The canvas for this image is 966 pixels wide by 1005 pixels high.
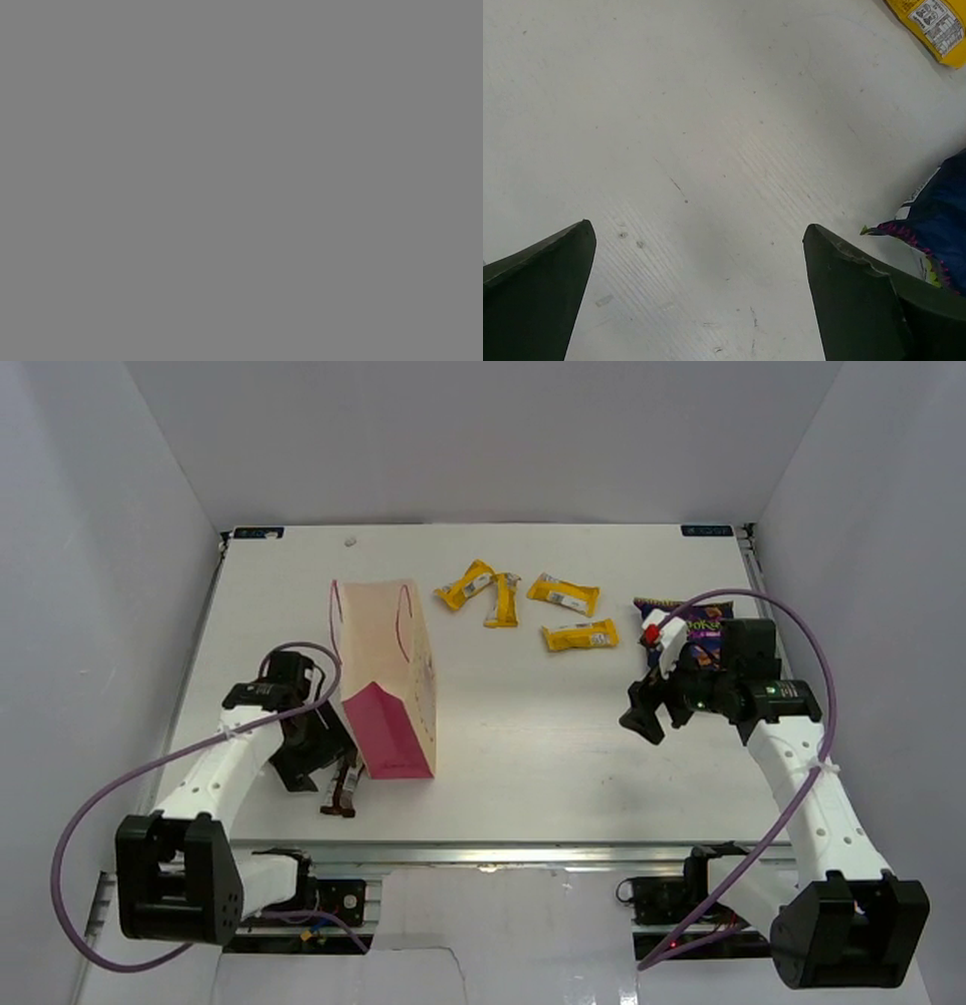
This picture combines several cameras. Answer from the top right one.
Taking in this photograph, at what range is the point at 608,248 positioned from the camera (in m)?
0.300

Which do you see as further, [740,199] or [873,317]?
[740,199]

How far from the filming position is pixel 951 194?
9.94 inches

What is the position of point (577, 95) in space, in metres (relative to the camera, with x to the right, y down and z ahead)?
(-0.115, -0.066, 0.304)

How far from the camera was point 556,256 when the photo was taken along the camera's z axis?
0.373 ft

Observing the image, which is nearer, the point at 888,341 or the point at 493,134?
the point at 888,341

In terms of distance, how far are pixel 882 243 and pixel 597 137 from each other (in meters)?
0.233

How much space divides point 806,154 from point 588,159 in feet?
0.548

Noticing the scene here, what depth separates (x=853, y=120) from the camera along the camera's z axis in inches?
11.93

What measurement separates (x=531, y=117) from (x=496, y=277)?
24.7 cm

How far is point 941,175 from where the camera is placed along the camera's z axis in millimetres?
266

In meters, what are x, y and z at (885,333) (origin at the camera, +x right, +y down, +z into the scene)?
(0.033, 0.031, 0.080)

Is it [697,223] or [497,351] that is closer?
[497,351]

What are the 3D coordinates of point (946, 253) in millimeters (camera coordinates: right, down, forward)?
(130, 43, 231)

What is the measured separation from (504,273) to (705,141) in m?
0.221

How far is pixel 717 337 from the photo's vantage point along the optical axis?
0.973 feet

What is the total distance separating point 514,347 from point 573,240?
0.136 feet

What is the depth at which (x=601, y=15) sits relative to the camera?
1.007 feet

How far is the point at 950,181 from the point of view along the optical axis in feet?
0.850

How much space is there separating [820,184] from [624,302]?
0.176 meters

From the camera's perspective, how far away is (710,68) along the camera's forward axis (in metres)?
0.305
